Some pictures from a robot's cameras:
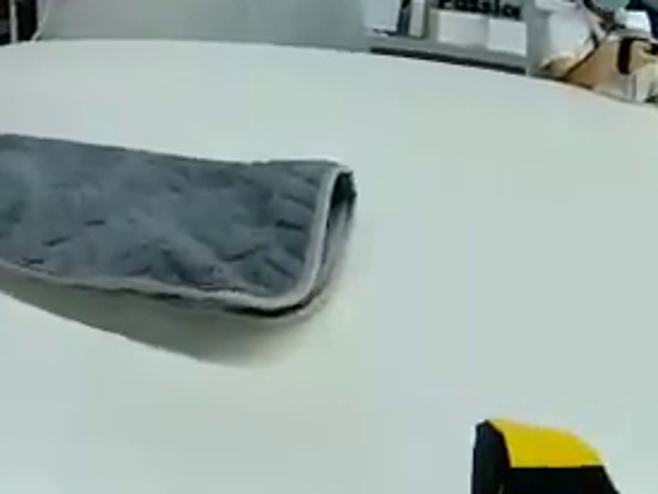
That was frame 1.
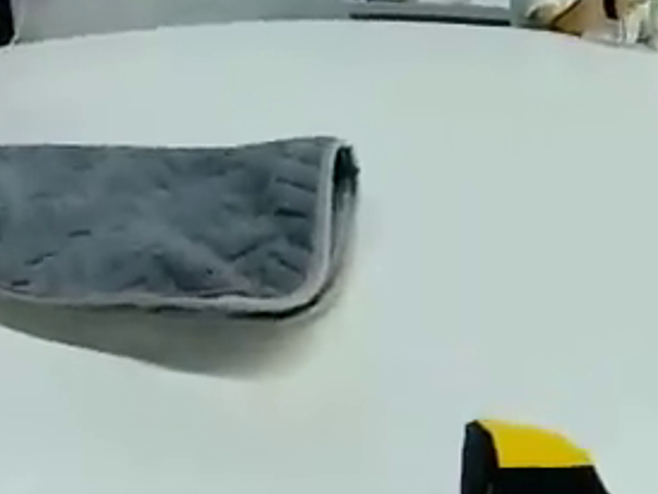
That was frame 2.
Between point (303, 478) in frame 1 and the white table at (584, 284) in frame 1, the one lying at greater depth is the white table at (584, 284) in frame 1.
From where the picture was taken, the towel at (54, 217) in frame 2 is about 25 cm away.
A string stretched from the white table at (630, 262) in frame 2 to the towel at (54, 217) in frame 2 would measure 33 cm.
